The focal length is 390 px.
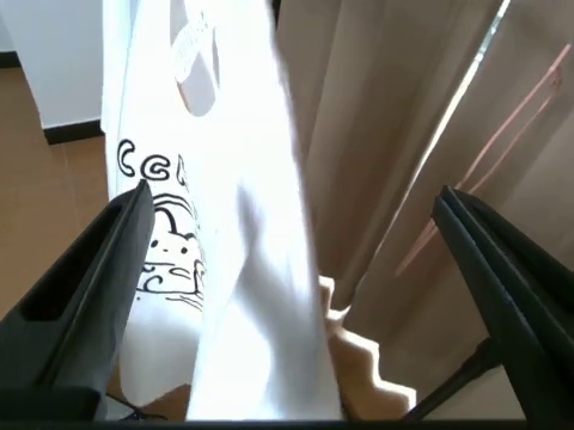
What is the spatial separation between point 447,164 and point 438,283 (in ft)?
1.07

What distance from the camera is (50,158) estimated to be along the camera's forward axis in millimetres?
1739

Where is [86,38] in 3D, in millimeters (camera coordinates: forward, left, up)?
(1601, 864, 761)

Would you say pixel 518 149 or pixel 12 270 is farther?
pixel 12 270

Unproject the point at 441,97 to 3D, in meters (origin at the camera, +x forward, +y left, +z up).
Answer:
(0.844, -0.335, 0.255)

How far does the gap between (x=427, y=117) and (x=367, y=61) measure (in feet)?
0.68

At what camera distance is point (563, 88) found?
60.9cm

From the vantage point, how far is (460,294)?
3.128ft

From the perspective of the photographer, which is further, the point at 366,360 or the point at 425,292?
the point at 366,360

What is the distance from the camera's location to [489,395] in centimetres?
93.1

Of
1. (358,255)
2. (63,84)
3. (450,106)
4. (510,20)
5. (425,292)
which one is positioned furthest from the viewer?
(63,84)

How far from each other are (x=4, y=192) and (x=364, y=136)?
1.50 meters

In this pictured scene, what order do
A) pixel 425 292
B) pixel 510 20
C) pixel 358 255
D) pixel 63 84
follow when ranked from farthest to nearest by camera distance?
pixel 63 84
pixel 358 255
pixel 425 292
pixel 510 20

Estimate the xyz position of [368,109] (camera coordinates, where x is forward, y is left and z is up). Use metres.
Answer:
(1.009, -0.213, 0.274)

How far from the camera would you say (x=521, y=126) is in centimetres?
69.2

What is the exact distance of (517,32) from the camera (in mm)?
638

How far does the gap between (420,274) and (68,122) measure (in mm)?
1725

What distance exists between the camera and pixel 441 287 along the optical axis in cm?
100.3

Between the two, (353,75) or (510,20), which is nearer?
(510,20)

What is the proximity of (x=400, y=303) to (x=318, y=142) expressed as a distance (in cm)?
56.6

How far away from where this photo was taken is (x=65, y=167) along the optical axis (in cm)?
171.5

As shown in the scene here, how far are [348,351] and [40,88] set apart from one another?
171.1cm

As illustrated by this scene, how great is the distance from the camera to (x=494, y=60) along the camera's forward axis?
694mm
